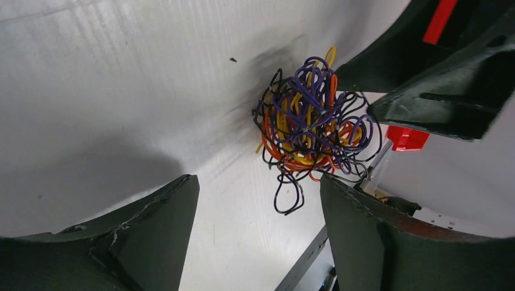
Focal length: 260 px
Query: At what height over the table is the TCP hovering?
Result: The tips are 4.2 cm up.
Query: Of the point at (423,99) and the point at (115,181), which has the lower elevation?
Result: The point at (115,181) is lower.
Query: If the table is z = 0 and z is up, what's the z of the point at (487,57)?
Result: It's 11.5 cm up.
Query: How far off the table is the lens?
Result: It's 11.2 cm up.
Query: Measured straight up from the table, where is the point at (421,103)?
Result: Its height is 9.3 cm.
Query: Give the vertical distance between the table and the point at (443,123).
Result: It's 11.0 cm up.
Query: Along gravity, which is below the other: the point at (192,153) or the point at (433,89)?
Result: It's the point at (192,153).
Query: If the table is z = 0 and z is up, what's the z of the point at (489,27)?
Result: Its height is 10.9 cm.
